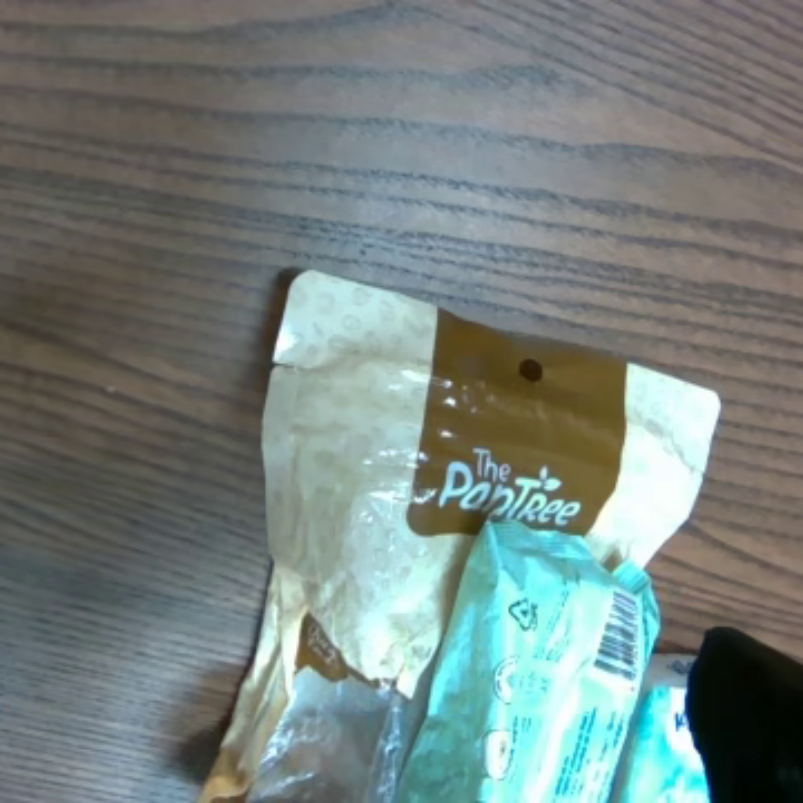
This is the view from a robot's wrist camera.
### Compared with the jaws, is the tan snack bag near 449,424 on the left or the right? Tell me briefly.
Right, no doubt.

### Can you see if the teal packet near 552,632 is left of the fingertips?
No.

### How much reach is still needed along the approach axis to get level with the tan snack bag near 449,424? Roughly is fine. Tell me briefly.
Roughly 11 cm ahead of the tips.

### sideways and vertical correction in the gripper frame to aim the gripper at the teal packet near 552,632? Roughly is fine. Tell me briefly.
It's 6 cm right and 7 cm down.

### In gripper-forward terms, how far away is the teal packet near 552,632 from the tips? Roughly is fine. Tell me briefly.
I'd say 8 cm.

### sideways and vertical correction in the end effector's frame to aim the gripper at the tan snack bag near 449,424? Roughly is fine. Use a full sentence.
It's 3 cm right and 2 cm down in the gripper's frame.

